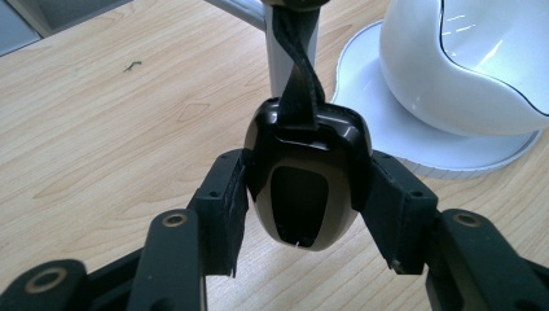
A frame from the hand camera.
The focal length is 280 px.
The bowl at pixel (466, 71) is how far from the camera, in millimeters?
147
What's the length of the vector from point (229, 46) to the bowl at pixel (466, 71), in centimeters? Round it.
21
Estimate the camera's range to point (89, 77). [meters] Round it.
0.27
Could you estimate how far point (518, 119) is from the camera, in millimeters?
154
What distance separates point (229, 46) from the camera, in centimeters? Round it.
29
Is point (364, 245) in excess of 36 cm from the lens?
no
